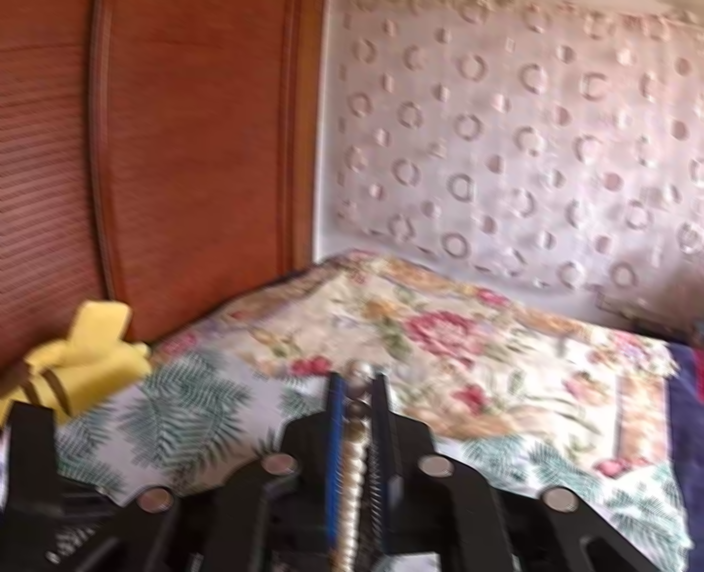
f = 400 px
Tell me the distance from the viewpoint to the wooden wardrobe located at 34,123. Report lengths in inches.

roughly 24.2 inches

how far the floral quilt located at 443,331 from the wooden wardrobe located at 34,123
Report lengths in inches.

roughly 49.2 inches

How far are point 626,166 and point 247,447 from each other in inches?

roughly 77.3 inches

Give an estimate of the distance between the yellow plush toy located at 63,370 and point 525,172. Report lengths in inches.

roughly 78.6 inches

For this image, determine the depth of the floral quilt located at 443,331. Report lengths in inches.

roughly 47.7 inches

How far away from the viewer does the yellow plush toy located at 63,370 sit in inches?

roughly 23.5 inches

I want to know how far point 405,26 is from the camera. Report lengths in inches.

roughly 72.2 inches

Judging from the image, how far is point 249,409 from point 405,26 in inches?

roughly 83.3 inches

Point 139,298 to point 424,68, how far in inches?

roughly 69.5 inches

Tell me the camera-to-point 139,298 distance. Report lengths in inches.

roughly 38.7 inches

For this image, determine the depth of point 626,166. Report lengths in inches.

roughly 60.2 inches

